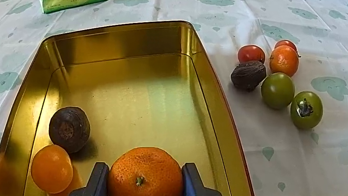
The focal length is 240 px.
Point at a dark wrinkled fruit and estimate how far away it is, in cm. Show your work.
Position in the image: (70, 130)
Edges: (52, 116), (88, 140)
Size in the image = sqrt((88 - 52)^2 + (140 - 116)^2) = 43 px
Actual size: about 3.9 cm
Depth = focal length * actual size / size in the image = 240 * 3.9 / 43 = 21.8 cm
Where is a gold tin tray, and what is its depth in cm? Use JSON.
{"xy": [132, 46], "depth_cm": 28.3}
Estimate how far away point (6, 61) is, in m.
0.326
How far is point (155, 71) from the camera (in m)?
0.278
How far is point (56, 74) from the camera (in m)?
0.283
